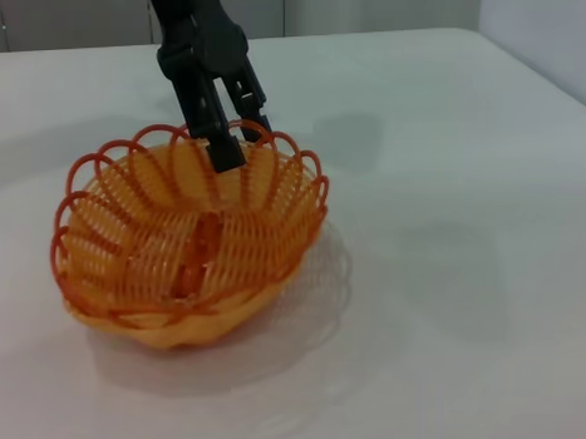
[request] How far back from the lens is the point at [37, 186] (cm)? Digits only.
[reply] 51.1
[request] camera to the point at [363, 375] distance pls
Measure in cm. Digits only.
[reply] 37.2
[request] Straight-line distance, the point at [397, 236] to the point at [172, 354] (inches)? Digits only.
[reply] 6.6
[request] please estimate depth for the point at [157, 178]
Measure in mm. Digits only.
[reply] 453
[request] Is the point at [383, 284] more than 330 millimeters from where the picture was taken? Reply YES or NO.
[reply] YES
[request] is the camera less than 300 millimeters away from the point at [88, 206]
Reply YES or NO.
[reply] NO
